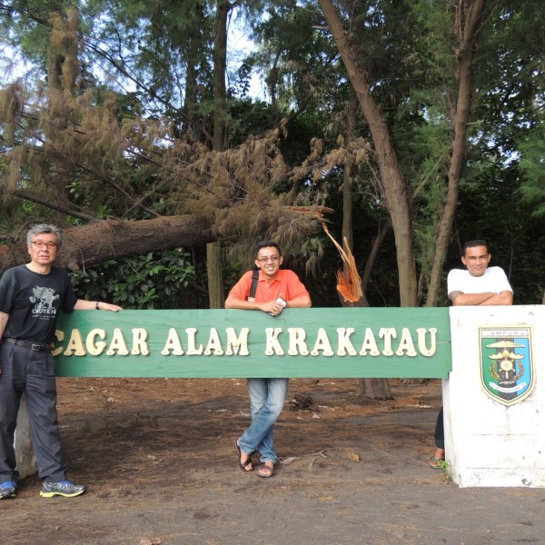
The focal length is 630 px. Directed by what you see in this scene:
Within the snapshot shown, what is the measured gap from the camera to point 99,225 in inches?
322

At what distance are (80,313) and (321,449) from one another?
2.26 m

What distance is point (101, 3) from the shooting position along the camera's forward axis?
11016 millimetres

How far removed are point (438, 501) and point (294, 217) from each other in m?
4.88

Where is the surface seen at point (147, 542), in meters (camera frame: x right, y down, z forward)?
(-0.66, 1.42, 3.30)

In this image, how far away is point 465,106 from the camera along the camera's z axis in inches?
365

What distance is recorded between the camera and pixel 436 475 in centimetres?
450

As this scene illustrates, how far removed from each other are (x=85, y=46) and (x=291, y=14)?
14.2ft

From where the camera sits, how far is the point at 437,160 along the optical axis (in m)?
10.5

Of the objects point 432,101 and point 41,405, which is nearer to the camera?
point 41,405

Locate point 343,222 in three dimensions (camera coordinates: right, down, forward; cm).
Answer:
(149, -103, 1309)

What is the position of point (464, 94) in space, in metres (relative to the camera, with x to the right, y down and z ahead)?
(2.82, -2.62, 9.20)

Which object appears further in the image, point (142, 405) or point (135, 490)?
point (142, 405)

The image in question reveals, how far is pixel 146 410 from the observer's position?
7488 millimetres

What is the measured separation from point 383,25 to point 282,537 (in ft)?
34.4

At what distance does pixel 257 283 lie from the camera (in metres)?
4.63

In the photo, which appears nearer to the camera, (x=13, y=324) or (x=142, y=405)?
(x=13, y=324)

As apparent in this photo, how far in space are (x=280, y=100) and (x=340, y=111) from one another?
1366mm

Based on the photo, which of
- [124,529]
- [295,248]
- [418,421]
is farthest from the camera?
[295,248]

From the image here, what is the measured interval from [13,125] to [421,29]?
25.0 feet

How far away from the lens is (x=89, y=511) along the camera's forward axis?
3.83m

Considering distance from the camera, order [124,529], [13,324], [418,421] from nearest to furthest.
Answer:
[124,529] < [13,324] < [418,421]

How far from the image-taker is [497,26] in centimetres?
967
